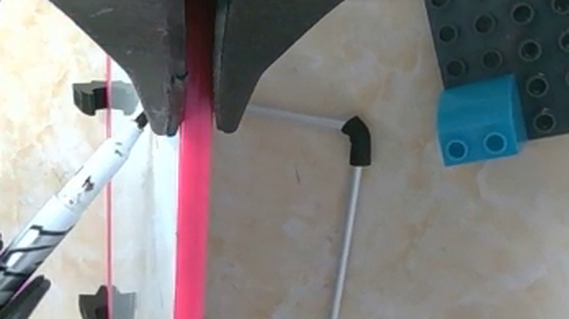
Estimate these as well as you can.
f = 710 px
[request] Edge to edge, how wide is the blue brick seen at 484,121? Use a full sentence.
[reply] The width across the blue brick seen at 484,121 works out to 33 mm.
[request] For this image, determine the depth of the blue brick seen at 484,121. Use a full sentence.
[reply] The blue brick seen at 484,121 sits 296 mm from the camera.
